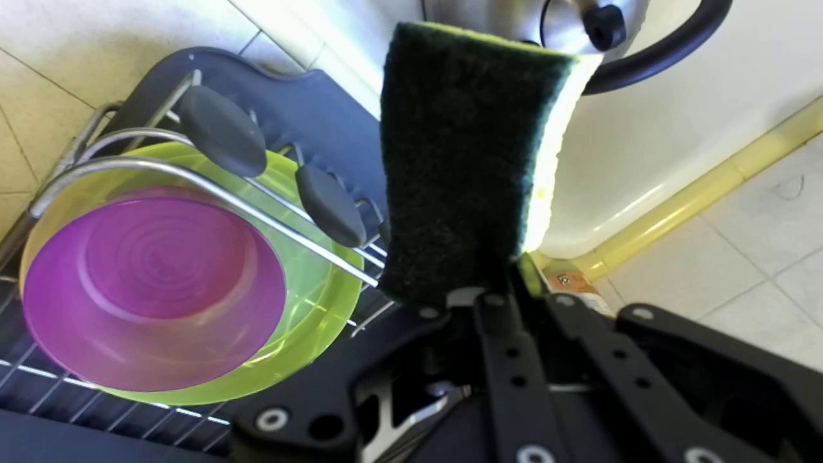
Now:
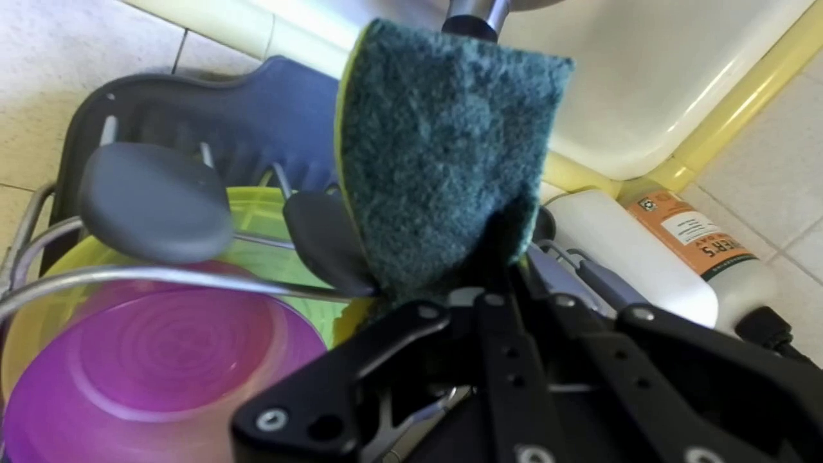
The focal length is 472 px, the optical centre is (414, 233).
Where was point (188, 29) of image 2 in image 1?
[261, 30]
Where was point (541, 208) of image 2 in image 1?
hidden
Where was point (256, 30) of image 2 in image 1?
[308, 48]
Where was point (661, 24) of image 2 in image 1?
[607, 145]
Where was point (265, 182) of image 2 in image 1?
[282, 153]
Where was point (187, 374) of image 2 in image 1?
[162, 286]
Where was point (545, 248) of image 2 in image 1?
hidden
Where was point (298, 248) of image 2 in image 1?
[302, 195]
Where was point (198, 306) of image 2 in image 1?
[194, 232]
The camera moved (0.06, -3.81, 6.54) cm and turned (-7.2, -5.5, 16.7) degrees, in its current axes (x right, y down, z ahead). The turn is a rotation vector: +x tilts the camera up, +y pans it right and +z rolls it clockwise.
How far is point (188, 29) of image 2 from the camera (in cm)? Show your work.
Match in image 1: (261, 30)
Lens distortion: small
Corrected for the turn = (261, 30) rotated by (7.2, 5.5, -16.7) degrees = (241, 13)
Parallax in x = 241 − 188 = 53 px
Pixels from centre = 241 − 414 = -173 px
Depth = (focal length × move right − pixels from centre × move ahead) / parallax = (472 × 0.06 − (-173) × 6.54) / 53 = (28.32 − (-1131.42)) / 53 = 1159.74 / 53 = 21.9 cm
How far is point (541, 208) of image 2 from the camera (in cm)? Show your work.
Match in image 1: hidden, so can't triangulate
Estimated depth ≈ 35.6 cm
